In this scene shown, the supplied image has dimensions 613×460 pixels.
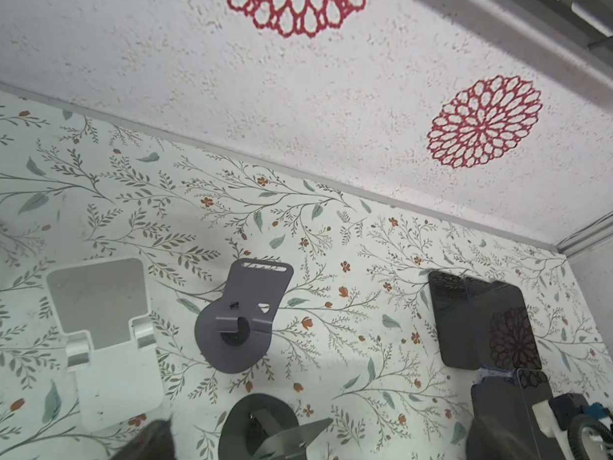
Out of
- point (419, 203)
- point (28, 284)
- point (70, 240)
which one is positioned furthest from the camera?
point (419, 203)

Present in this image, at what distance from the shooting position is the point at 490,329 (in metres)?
0.504

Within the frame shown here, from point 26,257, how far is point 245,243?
214mm

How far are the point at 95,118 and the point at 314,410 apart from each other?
43.6 centimetres

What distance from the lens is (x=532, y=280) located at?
628 mm

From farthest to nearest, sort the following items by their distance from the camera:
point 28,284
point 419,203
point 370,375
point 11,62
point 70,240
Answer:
point 419,203, point 11,62, point 370,375, point 70,240, point 28,284

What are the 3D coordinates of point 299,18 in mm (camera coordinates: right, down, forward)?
(-6, -225, 392)

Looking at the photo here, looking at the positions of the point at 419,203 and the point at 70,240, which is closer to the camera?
the point at 70,240

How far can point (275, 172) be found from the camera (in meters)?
0.522

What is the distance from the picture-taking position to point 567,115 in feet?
1.649

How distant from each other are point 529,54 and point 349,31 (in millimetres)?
247

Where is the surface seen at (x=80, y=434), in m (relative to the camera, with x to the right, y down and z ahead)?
(-0.190, 0.163, 0.288)

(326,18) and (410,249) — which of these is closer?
(326,18)

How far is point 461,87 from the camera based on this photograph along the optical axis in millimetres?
468

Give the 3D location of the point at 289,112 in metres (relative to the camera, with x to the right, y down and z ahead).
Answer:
(-0.023, -0.157, 0.493)

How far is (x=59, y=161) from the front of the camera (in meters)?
0.408

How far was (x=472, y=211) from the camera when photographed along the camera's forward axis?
2.251 ft

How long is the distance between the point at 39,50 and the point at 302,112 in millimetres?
314

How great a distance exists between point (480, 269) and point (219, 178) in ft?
1.534

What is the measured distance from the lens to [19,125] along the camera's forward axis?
16.27 inches

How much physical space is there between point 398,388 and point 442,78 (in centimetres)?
39.7

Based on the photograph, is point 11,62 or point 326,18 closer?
point 326,18

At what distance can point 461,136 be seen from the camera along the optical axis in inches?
21.07
